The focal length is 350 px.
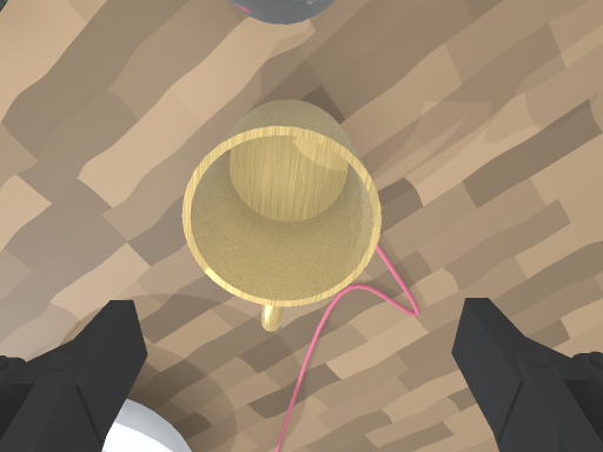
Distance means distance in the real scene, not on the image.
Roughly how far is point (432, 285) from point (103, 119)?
22.9 centimetres

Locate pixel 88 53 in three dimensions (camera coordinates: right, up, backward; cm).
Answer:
(-10.9, 8.8, -18.1)

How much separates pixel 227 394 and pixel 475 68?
287 millimetres

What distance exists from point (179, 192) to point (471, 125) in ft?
0.568

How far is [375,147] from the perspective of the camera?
20.2 cm

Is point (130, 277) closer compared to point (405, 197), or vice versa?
point (405, 197)

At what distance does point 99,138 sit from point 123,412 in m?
0.182

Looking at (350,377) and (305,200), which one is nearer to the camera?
(305,200)

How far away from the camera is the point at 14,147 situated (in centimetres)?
20.2

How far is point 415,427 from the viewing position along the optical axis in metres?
0.308

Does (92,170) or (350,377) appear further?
(350,377)

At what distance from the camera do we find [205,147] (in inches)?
7.95

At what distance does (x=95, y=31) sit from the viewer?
0.177 meters

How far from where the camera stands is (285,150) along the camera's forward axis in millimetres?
199

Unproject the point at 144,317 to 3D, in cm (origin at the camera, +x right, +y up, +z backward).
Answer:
(-11.3, -6.6, -25.5)

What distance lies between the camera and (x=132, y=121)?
19.6cm

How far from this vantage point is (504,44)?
0.180 meters

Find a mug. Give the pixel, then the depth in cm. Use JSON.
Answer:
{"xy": [283, 208], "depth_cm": 21.4}
